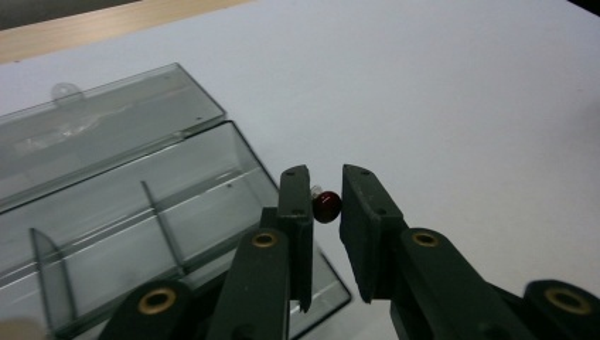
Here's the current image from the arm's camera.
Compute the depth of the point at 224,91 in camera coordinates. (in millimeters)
269
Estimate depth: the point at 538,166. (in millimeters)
246
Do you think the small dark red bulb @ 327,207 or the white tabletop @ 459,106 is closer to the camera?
small dark red bulb
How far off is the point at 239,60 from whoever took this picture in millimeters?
295
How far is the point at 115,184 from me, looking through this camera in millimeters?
179
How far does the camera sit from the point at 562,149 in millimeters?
259
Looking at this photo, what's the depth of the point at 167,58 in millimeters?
289
